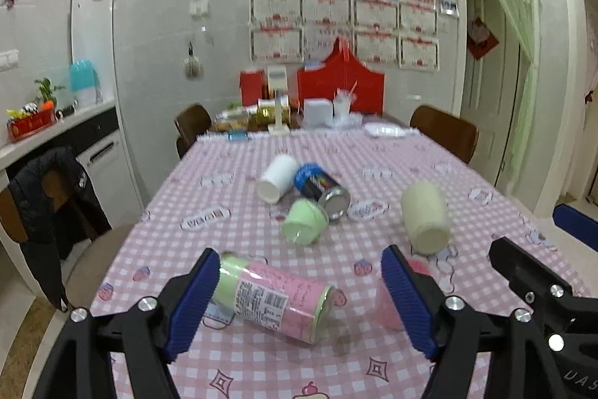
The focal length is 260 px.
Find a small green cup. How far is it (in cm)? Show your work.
Location: (305, 223)
Endpoints: (295, 243), (316, 203)
Apparent span = √((316 - 295)² + (243 - 203)²) = 45 px
Actual span ≈ 6.9 cm
Distance = focal length · actual span / apparent span = 260 · 6.9 / 45 = 39.9 cm
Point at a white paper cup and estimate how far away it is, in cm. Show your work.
Location: (275, 182)
Endpoints: (263, 200), (293, 158)
Apparent span = √((293 - 263)² + (200 - 158)²) = 52 px
Actual span ≈ 10.2 cm
Distance = focal length · actual span / apparent span = 260 · 10.2 / 52 = 51.0 cm
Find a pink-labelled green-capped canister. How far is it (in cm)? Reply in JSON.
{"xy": [291, 305], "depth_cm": 22.4}
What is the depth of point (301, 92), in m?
1.180
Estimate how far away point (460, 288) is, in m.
0.290
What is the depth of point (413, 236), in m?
0.344
